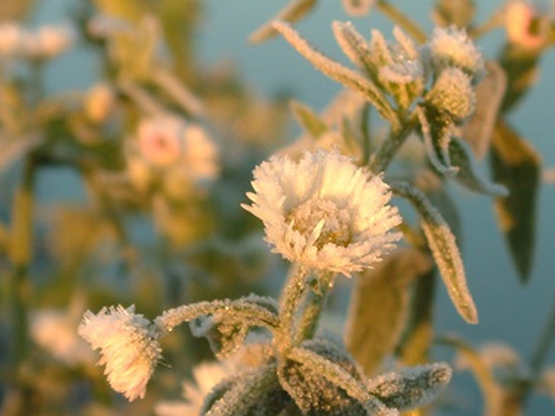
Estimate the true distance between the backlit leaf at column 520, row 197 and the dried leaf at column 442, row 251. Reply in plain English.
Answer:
I get 4.7 cm.
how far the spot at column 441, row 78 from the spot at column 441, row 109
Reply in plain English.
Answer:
Straight line: 0.3 cm.
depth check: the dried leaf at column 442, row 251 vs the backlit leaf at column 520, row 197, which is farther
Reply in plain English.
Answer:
The backlit leaf.
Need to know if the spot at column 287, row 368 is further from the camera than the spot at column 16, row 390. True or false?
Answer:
False
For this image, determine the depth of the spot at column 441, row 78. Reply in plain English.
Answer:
It's 14.4 cm away.
